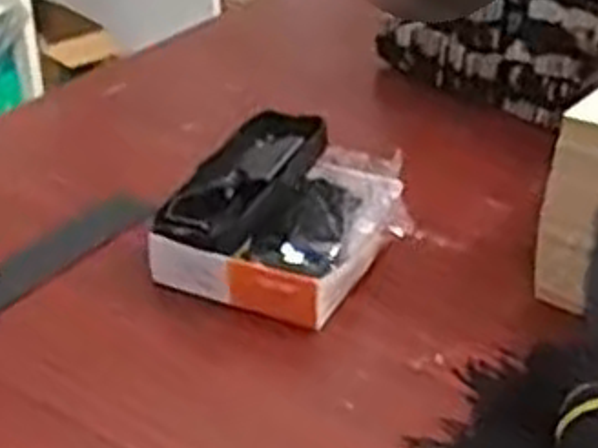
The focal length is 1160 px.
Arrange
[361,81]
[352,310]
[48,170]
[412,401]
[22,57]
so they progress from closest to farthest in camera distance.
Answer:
[412,401] → [352,310] → [48,170] → [361,81] → [22,57]

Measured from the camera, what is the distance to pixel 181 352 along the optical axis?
0.566 metres

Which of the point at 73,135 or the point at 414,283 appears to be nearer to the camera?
the point at 414,283

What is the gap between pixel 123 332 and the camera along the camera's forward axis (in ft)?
1.891

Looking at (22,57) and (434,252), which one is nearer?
(434,252)

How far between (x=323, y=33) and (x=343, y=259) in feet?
1.090

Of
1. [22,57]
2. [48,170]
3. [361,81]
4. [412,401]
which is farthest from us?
[22,57]

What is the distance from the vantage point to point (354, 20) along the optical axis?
0.881 meters

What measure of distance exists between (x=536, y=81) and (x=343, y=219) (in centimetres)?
21.9

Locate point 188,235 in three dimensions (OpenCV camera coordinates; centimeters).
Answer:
(-5.5, 0.6, 58.3)

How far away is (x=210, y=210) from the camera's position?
1.989 feet

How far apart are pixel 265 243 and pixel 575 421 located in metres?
0.212

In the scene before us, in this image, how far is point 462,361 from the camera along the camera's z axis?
1.830 feet

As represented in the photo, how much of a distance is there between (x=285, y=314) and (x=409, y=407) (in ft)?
0.265

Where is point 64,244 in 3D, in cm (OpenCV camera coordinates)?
(-12.9, 1.2, 63.9)

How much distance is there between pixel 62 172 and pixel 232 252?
198 millimetres

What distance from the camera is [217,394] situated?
54.3cm

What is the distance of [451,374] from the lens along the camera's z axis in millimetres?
550

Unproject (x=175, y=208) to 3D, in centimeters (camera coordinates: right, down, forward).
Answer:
(-6.4, -0.8, 60.1)

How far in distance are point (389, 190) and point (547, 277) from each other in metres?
0.092

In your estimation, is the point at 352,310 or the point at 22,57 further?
the point at 22,57

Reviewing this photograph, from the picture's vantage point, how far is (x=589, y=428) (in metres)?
0.449

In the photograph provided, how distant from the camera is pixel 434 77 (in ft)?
2.682
